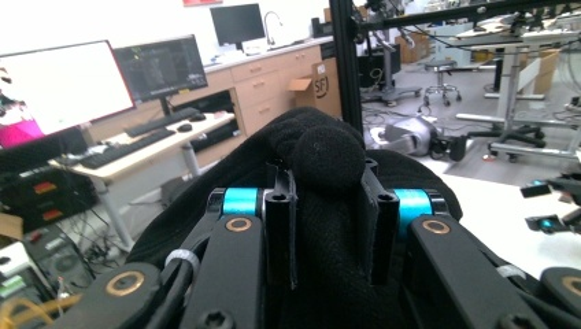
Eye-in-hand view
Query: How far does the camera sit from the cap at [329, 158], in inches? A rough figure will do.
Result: It's roughly 4 inches from the lens.
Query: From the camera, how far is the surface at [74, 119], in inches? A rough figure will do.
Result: Somewhere near 54 inches.
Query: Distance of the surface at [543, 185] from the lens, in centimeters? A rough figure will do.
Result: 50 centimeters.
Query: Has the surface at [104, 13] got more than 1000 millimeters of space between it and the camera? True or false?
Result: true
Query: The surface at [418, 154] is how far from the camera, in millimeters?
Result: 2023 millimeters or so.
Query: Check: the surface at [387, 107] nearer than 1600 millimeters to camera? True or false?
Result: false
